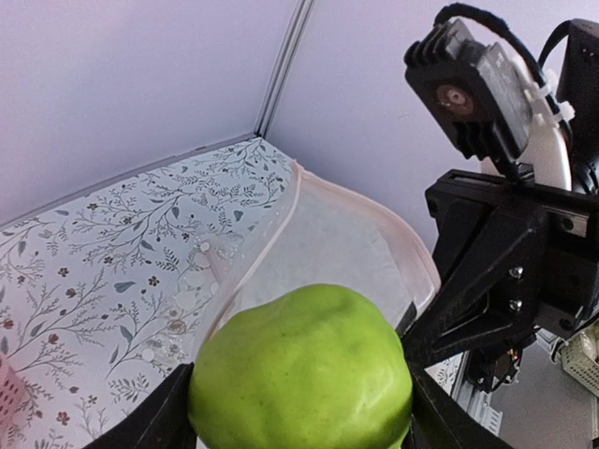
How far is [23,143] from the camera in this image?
361 millimetres

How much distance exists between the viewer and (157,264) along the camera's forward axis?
17.96 inches

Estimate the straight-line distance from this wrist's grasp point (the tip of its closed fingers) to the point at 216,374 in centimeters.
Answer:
3.1

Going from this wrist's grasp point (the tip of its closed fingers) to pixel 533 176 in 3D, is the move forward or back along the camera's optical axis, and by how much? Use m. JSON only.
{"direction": "forward", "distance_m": 0.027}

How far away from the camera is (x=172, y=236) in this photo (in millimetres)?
506

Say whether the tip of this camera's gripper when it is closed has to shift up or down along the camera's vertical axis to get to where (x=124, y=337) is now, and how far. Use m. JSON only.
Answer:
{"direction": "down", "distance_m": 0.100}

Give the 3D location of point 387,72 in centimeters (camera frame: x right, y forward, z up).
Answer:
(20.5, 65.1, 33.5)

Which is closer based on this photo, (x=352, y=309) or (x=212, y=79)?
(x=352, y=309)

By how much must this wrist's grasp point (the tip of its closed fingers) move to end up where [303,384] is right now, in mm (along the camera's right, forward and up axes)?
(1, -27, 14)

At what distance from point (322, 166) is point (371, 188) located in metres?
0.15

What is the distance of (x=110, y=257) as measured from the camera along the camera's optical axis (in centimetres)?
43.0

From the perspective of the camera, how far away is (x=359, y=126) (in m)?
0.74

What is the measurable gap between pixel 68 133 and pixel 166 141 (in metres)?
0.24

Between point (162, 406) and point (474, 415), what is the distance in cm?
56.7

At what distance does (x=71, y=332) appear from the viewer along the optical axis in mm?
326

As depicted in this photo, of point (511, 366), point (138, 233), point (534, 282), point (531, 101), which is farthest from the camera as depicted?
point (511, 366)

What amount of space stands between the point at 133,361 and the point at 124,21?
49.5 centimetres

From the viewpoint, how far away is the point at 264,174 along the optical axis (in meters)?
0.73

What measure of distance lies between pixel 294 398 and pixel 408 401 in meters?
0.03

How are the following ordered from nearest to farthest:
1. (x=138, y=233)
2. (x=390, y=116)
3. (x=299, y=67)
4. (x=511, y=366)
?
(x=138, y=233) → (x=511, y=366) → (x=390, y=116) → (x=299, y=67)

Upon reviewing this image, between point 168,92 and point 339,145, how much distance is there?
1.417 ft

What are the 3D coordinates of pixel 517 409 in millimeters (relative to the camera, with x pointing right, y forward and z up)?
(433, 446, -370)

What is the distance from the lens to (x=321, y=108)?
779mm

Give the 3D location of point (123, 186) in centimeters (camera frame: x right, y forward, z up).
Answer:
(-32.9, 54.4, 6.4)

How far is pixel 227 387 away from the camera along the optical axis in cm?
7.0

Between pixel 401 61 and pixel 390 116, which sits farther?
pixel 390 116

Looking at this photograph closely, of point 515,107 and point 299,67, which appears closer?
point 515,107
